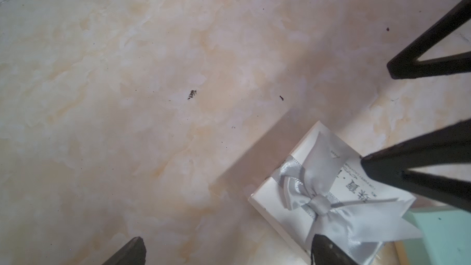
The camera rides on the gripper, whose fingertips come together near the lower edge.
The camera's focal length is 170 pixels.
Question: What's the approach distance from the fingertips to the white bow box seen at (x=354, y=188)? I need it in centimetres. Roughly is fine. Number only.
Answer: 3

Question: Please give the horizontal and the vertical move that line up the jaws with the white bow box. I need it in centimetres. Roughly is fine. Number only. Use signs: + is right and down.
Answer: [9, -1]

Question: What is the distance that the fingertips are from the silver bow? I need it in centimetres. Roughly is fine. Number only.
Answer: 8

